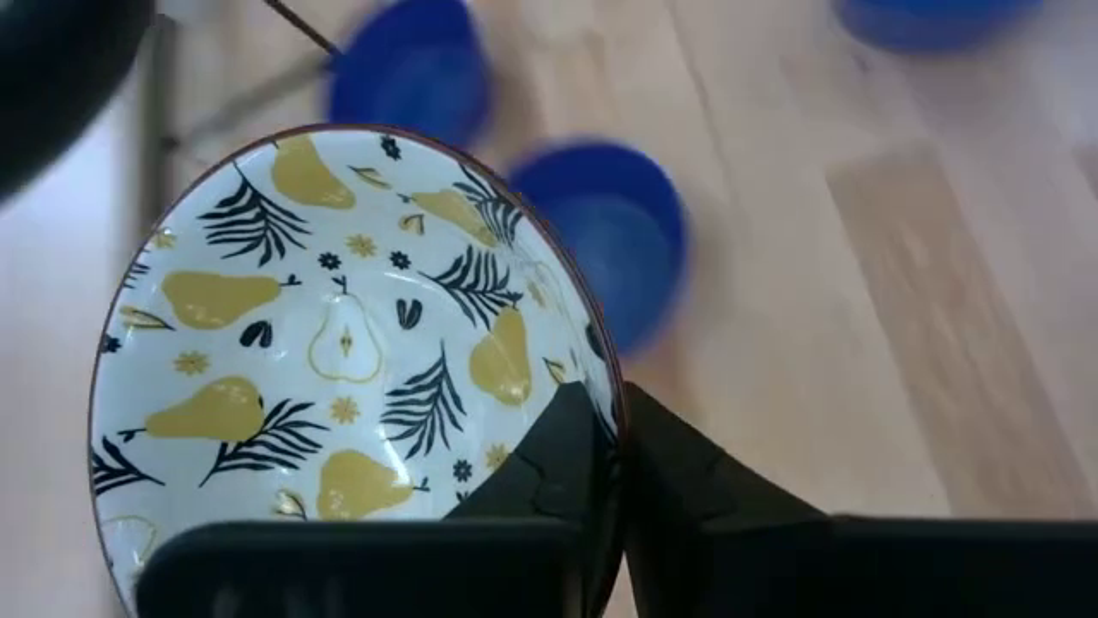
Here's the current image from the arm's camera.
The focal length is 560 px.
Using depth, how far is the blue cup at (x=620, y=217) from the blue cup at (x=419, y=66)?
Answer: 7.8 inches
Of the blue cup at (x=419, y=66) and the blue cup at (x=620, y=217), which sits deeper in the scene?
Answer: the blue cup at (x=419, y=66)
